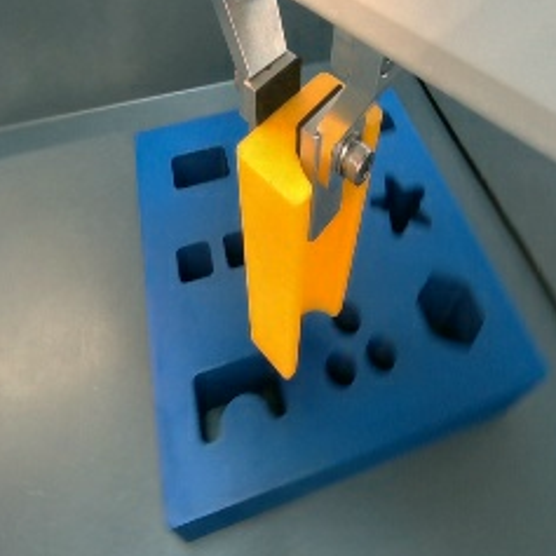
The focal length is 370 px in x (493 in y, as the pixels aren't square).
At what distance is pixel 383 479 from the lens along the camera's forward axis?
239mm

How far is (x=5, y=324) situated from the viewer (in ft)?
0.913

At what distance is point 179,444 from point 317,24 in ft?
1.189

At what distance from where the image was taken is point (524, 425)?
25.6 cm

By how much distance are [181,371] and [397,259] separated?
0.502 ft

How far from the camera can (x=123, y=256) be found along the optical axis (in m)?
0.308

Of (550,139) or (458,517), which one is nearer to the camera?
(550,139)

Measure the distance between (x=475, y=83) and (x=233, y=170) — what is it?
0.232 metres

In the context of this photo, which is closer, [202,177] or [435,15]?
[435,15]

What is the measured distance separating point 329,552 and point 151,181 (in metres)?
0.227

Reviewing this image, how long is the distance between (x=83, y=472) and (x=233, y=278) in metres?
0.136

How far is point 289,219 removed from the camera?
122mm

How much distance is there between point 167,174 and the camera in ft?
0.918

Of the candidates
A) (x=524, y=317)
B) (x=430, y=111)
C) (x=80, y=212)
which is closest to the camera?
(x=524, y=317)

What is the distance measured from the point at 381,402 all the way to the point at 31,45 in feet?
1.275

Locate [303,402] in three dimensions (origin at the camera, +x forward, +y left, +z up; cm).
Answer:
(20.9, -1.5, -5.3)

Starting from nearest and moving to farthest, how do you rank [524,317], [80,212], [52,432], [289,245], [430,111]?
[289,245] → [52,432] → [524,317] → [80,212] → [430,111]

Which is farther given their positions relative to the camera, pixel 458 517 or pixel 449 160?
pixel 449 160

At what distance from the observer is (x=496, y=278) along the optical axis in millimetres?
249

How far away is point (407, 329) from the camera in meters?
0.231

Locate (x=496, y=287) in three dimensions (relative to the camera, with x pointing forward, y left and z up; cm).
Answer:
(24.6, -14.7, -0.5)

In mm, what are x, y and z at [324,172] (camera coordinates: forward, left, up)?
(116, -15, 25)

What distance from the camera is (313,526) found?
22.7cm
